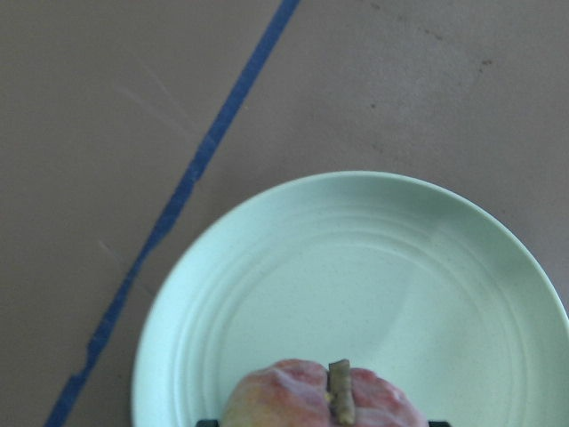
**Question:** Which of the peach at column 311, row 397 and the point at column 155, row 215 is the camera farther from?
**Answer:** The farther one is the point at column 155, row 215.

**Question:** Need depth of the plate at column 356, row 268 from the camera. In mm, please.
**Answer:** Somewhere near 234 millimetres.

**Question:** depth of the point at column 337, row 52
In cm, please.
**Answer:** About 25.1 centimetres from the camera.

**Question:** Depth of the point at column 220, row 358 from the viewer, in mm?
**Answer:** It's 228 millimetres away.

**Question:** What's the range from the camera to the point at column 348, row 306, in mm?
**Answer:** The depth is 232 millimetres.

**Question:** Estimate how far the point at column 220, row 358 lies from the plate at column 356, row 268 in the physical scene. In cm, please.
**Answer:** Close to 9.1 centimetres.

